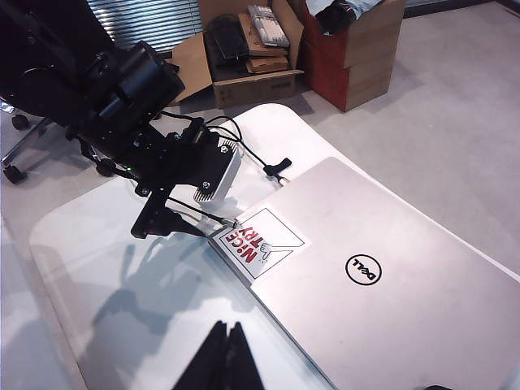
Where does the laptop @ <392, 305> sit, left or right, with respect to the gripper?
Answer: With the gripper as reference, the laptop @ <392, 305> sits to the right.
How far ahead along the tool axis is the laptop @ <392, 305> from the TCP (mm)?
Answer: Moving straight along its axis, the tool tip reaches the level of the laptop @ <392, 305> after 217 mm.
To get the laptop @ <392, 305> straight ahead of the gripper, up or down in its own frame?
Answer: To aim directly at the laptop @ <392, 305>, the end effector must shift, in its own frame, down.
